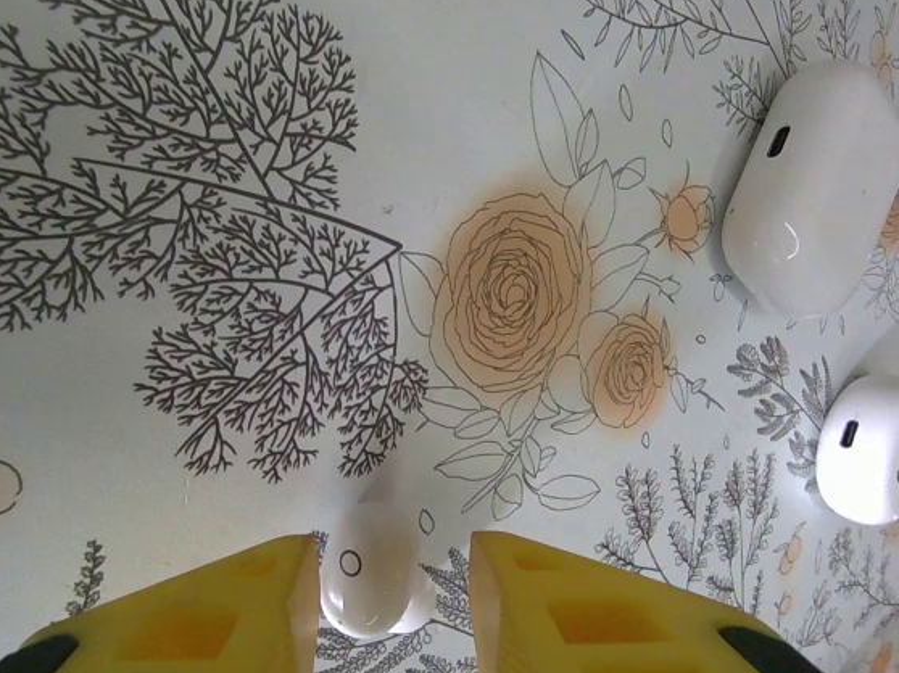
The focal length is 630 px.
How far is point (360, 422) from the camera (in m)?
0.108
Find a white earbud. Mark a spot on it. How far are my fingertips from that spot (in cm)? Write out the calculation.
Where the fingertips would meet: at (396, 564), depth: about 9.3 cm
White earbud: at (371, 575), depth: about 10.1 cm
Ahead = object depth - fingertip depth = 10.1 - 9.3 = 0.8 cm
Right of the fingertips: about -0.4 cm
Down from the fingertips: about 0.5 cm
Straight-line distance = sqrt(ahead^2 + right^2 + down^2) = sqrt(0.8^2 + (-0.4)^2 + 0.5^2) = 1.0 cm
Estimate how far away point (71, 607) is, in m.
0.087
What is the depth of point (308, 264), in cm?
9.8
